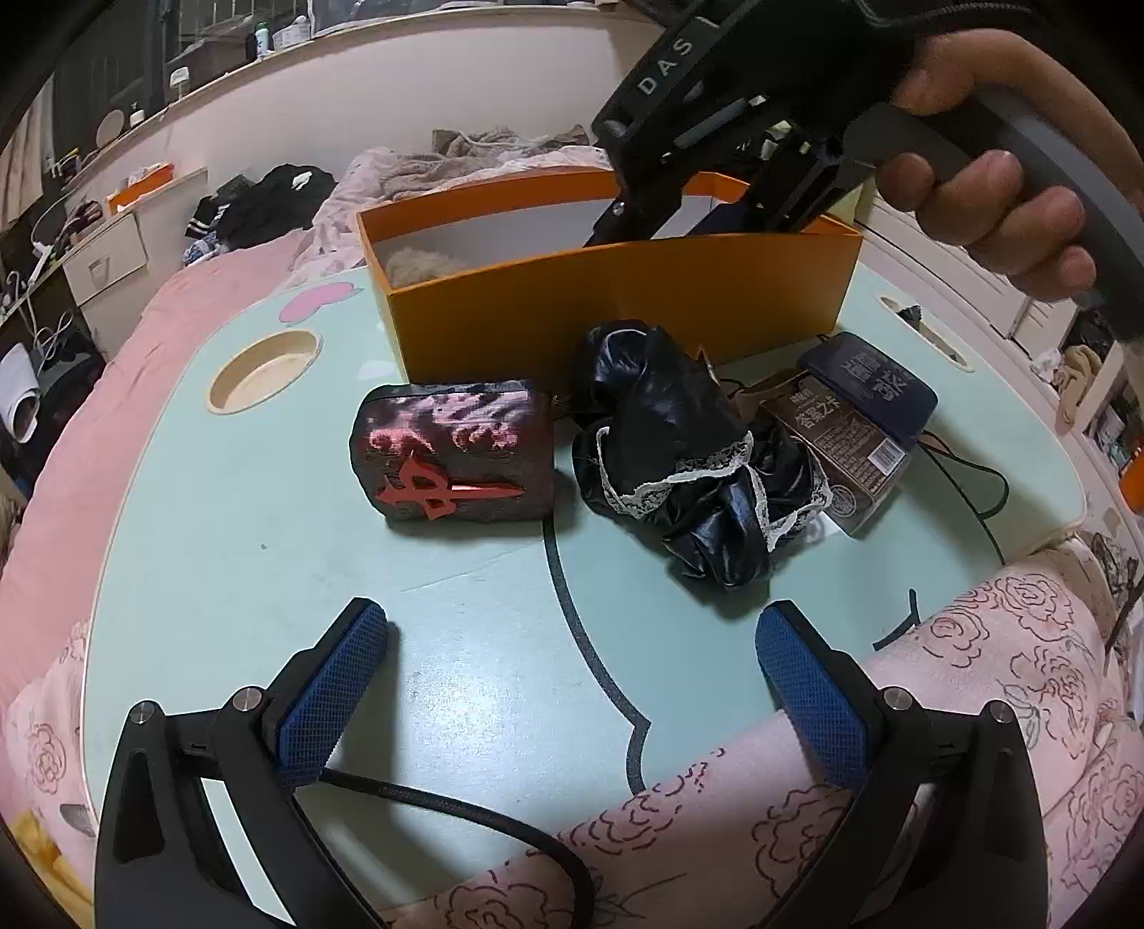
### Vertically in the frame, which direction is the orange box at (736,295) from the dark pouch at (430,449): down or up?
up

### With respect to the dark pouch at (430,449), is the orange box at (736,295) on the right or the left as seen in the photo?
right

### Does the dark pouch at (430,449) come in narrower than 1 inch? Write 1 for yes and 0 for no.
0

